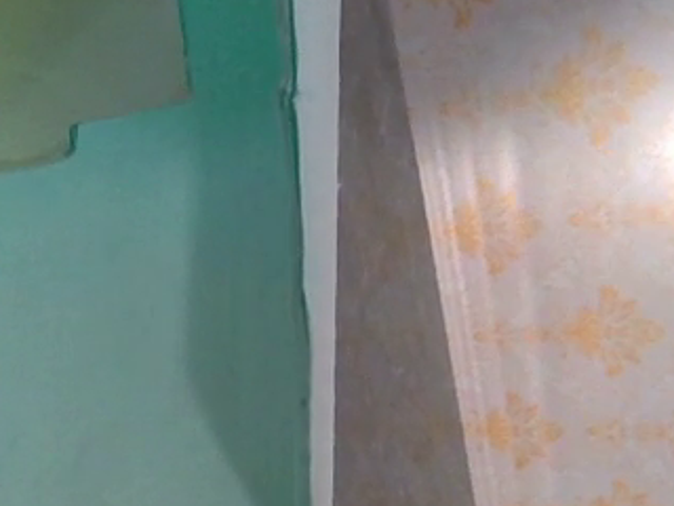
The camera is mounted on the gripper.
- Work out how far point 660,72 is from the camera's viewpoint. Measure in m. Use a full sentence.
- Relative to the camera, point 660,72 sits at a depth of 0.417 metres.
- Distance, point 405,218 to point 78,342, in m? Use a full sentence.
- Between point 405,218 and point 78,342, the distance is 0.324 metres.
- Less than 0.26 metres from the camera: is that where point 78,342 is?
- Yes
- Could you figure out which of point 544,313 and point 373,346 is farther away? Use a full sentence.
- Comparing point 544,313 with point 373,346, the object at greater depth is point 544,313.
